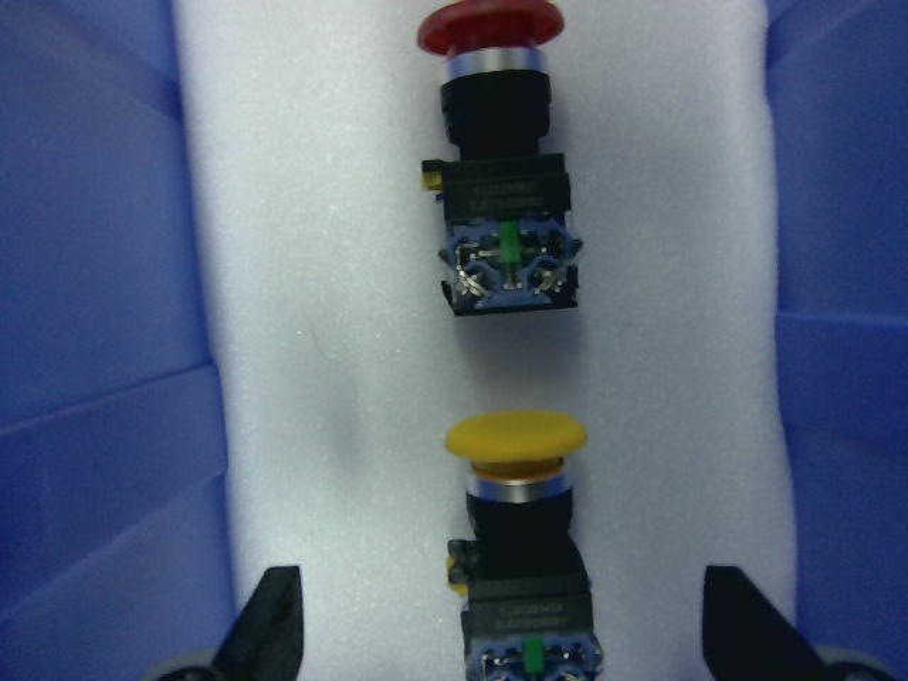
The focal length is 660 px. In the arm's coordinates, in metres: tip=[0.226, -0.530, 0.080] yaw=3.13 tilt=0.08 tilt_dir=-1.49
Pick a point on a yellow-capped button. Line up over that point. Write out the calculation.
Yellow-capped button: pixel (528, 436)
Where the gripper would land: (505, 557)
Gap right in the image ≈ 0.007 m
Gap up in the image ≈ 0.032 m
Image right, in the arm's axes = (cos(yaw), sin(yaw)) = (cos(3.13), sin(3.13)) = (-1.000, 0.012)
Image up, in the arm's axes = (-sin(yaw), cos(yaw)) = (-0.012, -1.000)
Move = gap right × image right + gap up × image up = 0.007 × (-1.000, 0.012) + 0.032 × (-0.012, -1.000) = (-0.007, -0.032) m
New position = tip + move = (0.226, -0.530) + (-0.007, -0.032) = (0.219, -0.562) m
Length of the move = √((-0.007)² + (-0.032)²) = 0.033 m
Lined up before the move (within 0.02 m)? 0.033 ≥ 0.02, so no
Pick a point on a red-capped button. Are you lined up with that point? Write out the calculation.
Red-capped button: pixel (468, 24)
Where the gripper would land: (505, 557)
Gap right in the image ≈ -0.007 m
Gap up in the image ≈ 0.135 m
Image right, in the arm's axes = (cos(yaw), sin(yaw)) = (cos(3.13), sin(3.13)) = (-1.000, 0.012)
Image up, in the arm's axes = (-sin(yaw), cos(yaw)) = (-0.012, -1.000)
Move = gap right × image right + gap up × image up = -0.007 × (-1.000, 0.012) + 0.135 × (-0.012, -1.000) = (0.005, -0.135) m
New position = tip + move = (0.226, -0.530) + (0.005, -0.135) = (0.231, -0.665) m
Length of the move = √(0.005² + (-0.135)²) = 0.135 m
Lined up (within 0.02 m)? 0.135 ≥ 0.02, so no
